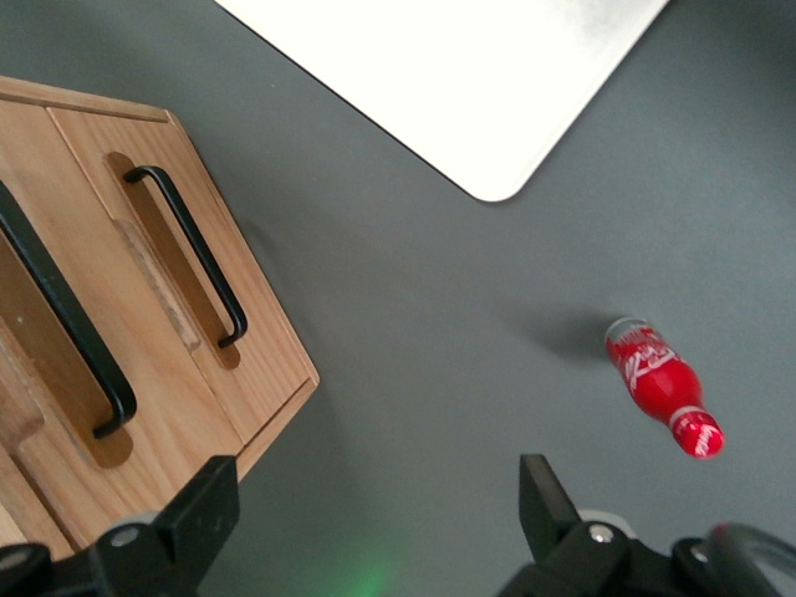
Operator: In the left-right direction, how far is the handle at <29, 248> from the fingers (centimetres)?
Robot: 19.8 cm left.
Operator: What is the remaining forward travel for the fingers to reach the handle at <29, 248> (centimetres)?
Robot: 11.6 cm.
Operator: Where is the handle at <29, 248> vertically relative to where my hand is pointing, in the wrist camera image (centimetres)?
Robot: 6.7 cm up.
